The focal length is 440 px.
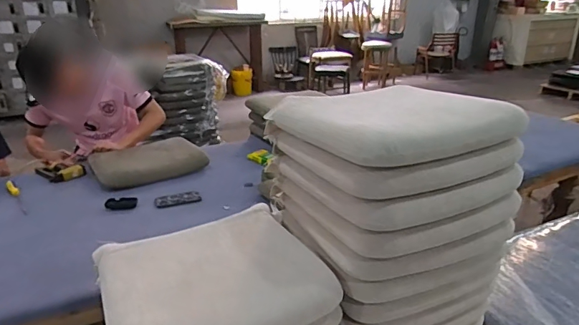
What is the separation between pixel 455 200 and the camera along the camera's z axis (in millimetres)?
870

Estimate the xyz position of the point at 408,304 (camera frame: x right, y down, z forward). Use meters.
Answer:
(0.263, 0.315, 0.967)

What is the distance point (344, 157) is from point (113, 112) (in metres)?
1.631

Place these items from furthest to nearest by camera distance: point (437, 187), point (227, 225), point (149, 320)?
point (227, 225), point (437, 187), point (149, 320)

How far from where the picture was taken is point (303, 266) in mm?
901

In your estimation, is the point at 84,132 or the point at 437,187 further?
the point at 84,132

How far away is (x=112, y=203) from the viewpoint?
1566 mm

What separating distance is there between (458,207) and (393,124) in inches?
8.90

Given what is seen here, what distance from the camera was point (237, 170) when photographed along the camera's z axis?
189.2cm

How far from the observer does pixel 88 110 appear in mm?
2067

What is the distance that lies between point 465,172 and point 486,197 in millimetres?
99

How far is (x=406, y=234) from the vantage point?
0.811 metres

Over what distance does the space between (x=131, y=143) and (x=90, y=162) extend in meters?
0.278

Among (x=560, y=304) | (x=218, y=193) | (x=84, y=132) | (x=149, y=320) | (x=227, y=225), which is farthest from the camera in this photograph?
(x=84, y=132)

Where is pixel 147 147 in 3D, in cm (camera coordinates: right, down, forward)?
(-64.3, -6.7, 197.9)

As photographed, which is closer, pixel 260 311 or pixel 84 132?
pixel 260 311

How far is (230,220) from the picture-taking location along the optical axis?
1.113m

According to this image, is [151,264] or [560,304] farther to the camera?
[560,304]

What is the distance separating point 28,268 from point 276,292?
876 millimetres

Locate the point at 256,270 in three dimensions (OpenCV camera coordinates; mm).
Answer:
(-67, 223, 901)

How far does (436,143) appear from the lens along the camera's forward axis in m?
0.789

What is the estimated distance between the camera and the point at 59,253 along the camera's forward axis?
1.365 m

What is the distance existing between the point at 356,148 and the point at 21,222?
1.307m
